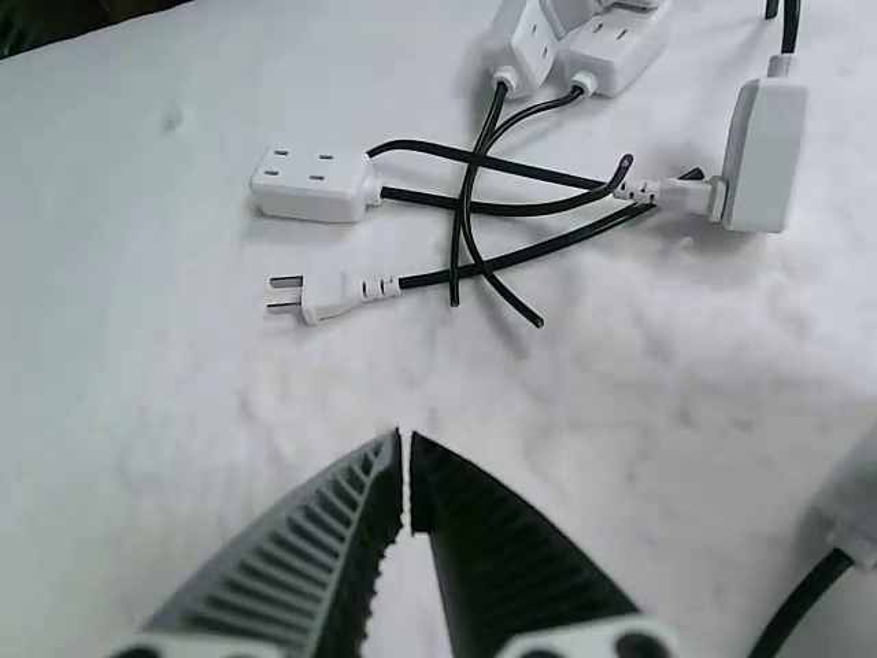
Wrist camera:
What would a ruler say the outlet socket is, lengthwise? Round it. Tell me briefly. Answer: I'd guess 6 cm.
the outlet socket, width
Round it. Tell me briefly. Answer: Around 3 cm across.
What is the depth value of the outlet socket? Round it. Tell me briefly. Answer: The camera is 26 cm from the outlet socket.
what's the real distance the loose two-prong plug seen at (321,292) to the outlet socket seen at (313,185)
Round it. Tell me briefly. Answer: Roughly 5 cm.
